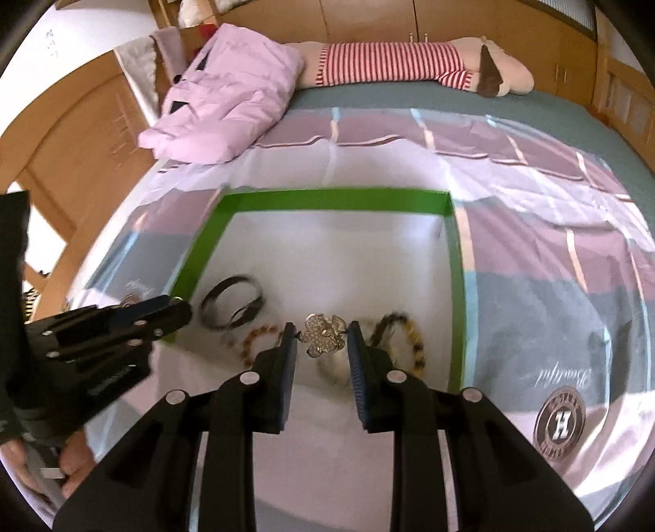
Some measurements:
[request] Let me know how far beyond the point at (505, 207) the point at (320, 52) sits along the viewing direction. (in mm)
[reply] 390 millimeters
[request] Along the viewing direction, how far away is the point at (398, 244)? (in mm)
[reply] 291 millimeters
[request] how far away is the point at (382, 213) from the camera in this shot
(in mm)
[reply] 276 millimeters
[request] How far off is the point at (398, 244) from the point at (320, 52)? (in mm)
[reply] 826 millimeters
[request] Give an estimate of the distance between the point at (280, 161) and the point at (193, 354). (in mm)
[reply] 378 millimeters
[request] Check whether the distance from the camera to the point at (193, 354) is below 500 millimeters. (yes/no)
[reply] yes
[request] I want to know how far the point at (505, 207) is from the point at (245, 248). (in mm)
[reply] 362 millimeters
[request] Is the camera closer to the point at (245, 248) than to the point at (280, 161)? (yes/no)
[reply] yes
